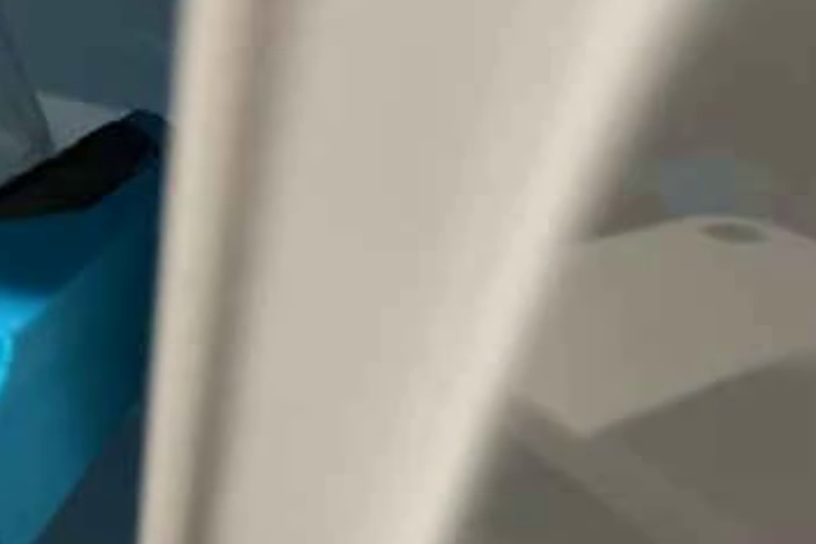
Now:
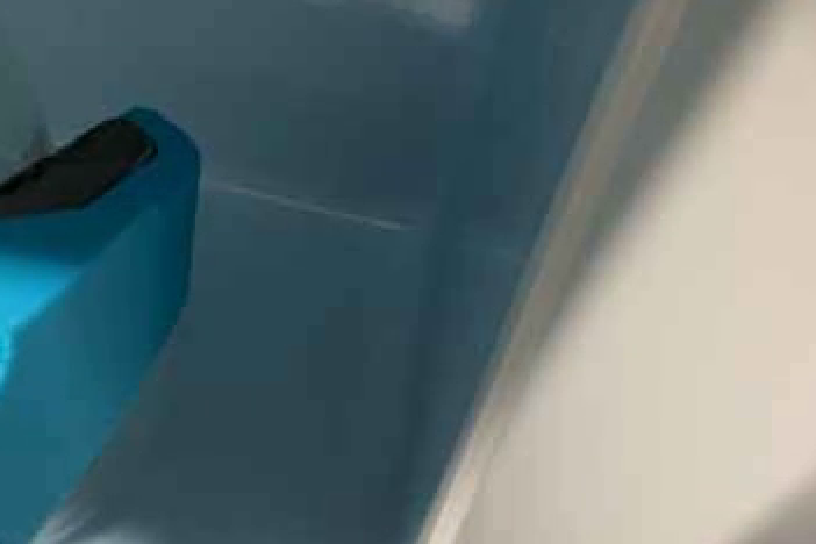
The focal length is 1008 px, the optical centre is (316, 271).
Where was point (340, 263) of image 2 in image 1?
hidden
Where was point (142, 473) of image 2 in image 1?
out of view
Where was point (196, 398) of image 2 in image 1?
out of view
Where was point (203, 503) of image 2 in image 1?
out of view
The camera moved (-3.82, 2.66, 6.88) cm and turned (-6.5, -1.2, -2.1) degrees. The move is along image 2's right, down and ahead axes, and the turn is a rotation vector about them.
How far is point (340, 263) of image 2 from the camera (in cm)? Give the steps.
In image 1: hidden, so can't triangulate
Depth ≈ 25.2 cm
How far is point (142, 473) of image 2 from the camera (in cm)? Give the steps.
In image 1: out of view, so can't triangulate
Depth ≈ 20.0 cm
